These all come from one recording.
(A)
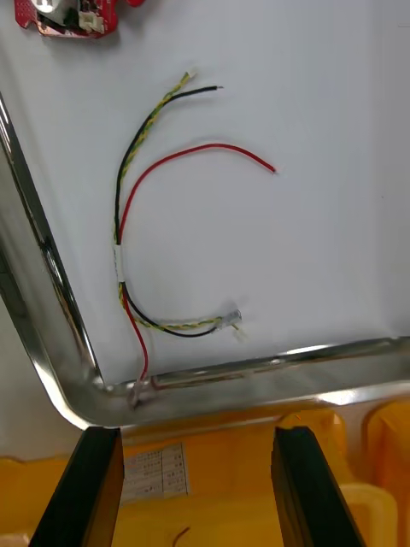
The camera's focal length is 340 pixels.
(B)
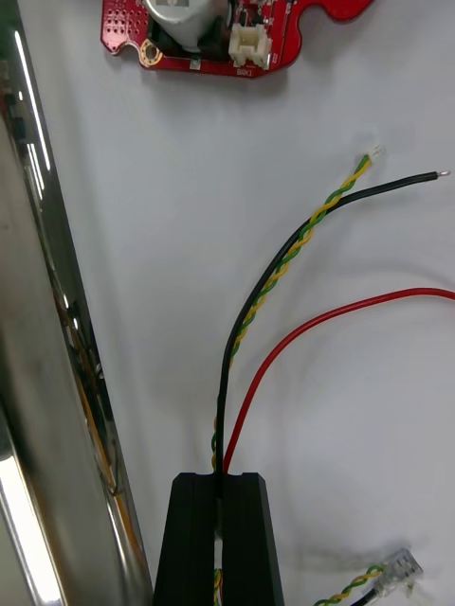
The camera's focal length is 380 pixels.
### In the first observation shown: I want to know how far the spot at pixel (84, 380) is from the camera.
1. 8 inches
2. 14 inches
1.

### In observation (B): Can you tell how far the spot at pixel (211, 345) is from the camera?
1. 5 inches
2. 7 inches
1.

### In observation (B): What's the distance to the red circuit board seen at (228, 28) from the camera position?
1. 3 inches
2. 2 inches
1.

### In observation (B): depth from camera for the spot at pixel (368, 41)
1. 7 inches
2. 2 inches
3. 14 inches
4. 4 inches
4.

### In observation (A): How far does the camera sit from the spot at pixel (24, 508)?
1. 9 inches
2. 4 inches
1.

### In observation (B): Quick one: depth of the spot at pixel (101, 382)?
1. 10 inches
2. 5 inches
2.

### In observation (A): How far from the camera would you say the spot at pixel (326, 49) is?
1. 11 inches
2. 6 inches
2.

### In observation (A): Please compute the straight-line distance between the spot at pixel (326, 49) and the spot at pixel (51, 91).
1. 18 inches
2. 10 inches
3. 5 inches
3.

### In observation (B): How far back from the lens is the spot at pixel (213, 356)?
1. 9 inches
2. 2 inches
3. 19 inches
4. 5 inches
4.

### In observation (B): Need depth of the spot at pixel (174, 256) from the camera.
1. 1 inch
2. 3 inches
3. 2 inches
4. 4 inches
4.

